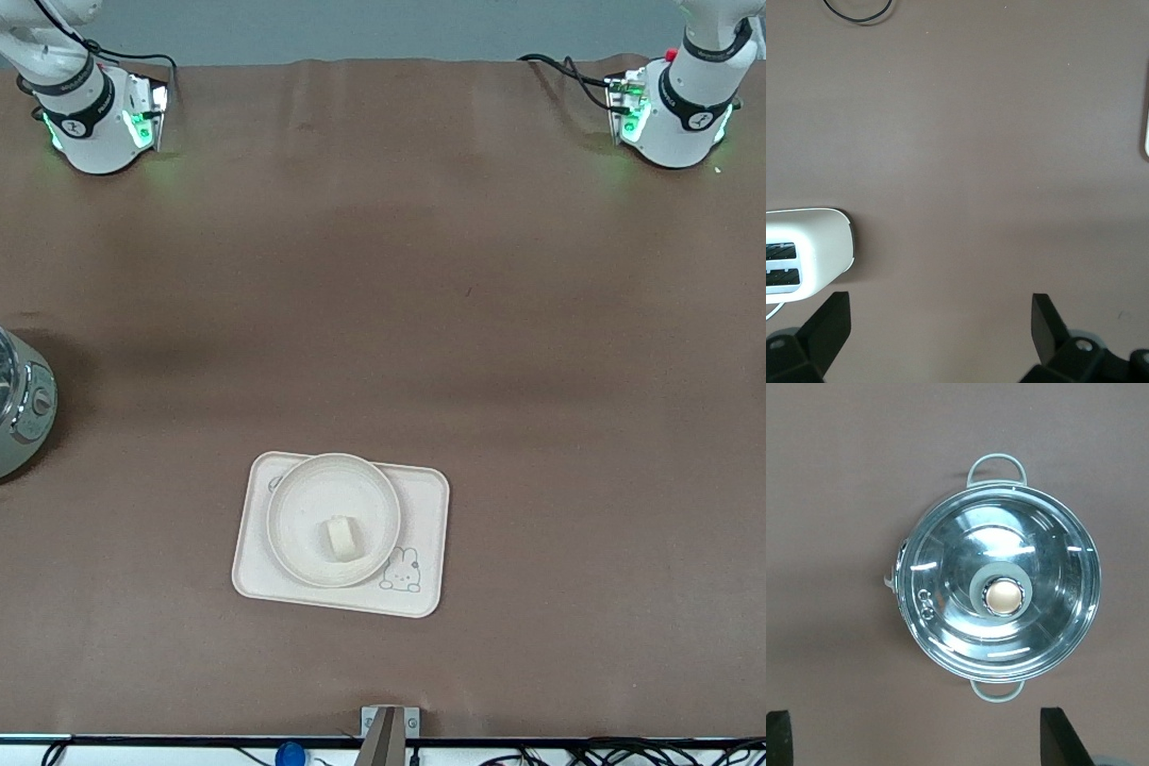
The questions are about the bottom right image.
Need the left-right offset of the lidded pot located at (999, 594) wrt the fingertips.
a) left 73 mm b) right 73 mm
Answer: b) right 73 mm
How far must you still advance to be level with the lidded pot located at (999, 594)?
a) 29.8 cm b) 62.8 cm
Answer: a) 29.8 cm
